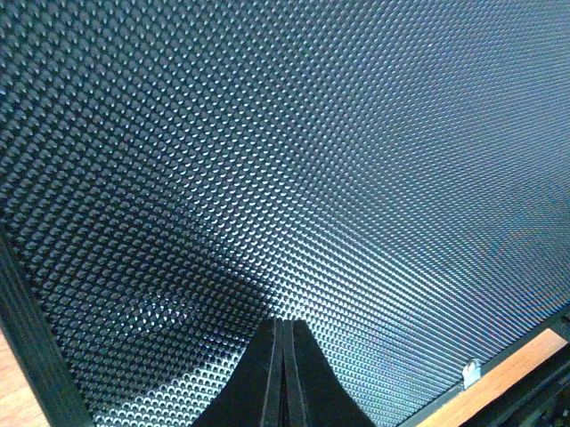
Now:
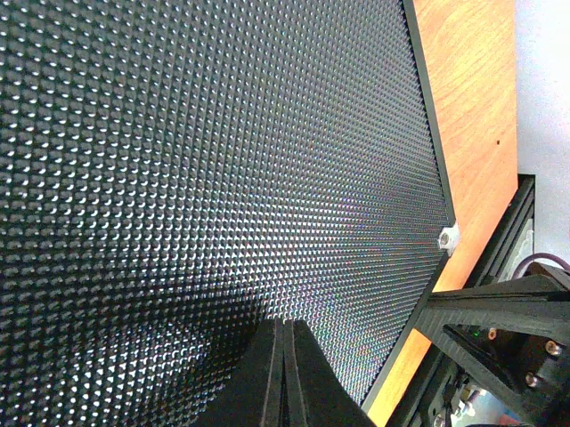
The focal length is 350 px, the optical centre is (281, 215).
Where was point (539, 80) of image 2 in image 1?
out of view
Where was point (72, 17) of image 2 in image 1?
out of view
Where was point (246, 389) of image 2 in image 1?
on the gripper
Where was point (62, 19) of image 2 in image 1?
out of view
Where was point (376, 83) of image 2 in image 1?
out of view
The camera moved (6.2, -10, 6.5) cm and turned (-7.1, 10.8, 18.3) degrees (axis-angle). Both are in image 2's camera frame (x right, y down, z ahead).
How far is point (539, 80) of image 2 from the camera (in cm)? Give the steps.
Same point in image 1: out of view, so can't triangulate
Estimated depth ≈ 45.6 cm
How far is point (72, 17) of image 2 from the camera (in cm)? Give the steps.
Same point in image 1: out of view, so can't triangulate
Estimated depth ≈ 6.3 cm
